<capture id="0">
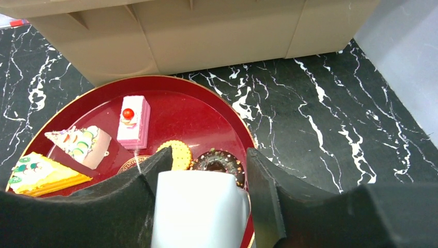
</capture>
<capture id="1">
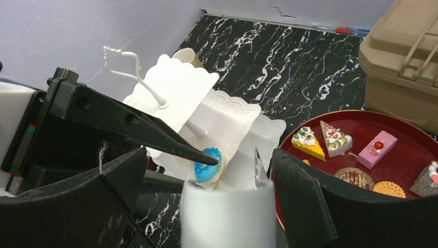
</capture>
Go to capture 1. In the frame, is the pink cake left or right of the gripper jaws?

right

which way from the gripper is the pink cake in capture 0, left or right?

left

